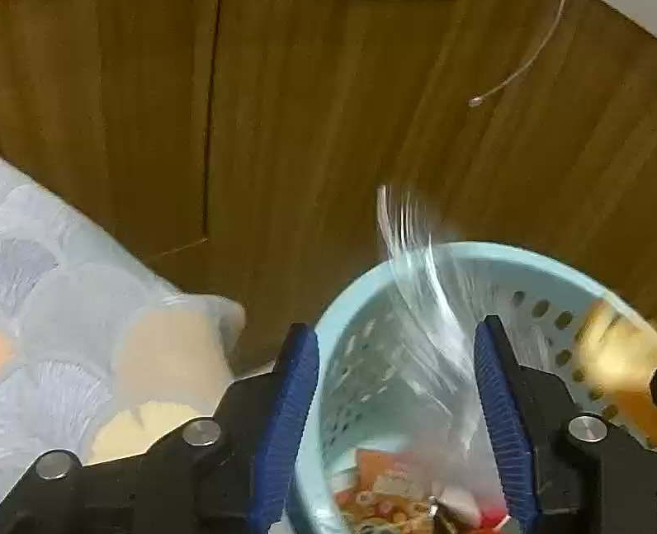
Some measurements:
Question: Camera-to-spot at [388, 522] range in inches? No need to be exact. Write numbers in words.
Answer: Fifteen inches.

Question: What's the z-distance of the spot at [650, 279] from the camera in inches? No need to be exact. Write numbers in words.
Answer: Twenty-three inches.

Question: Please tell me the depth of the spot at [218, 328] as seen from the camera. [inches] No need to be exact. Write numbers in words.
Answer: Nine inches.

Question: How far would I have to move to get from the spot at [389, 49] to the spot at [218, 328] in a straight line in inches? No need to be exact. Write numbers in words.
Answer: Sixteen inches.

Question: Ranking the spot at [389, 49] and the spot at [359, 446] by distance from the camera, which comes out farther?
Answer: The spot at [389, 49].

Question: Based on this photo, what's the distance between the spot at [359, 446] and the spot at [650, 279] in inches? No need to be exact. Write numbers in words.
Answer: Eighteen inches.

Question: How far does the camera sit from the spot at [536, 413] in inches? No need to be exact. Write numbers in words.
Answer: Three inches.

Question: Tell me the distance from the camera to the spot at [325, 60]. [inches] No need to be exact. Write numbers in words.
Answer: Nineteen inches.

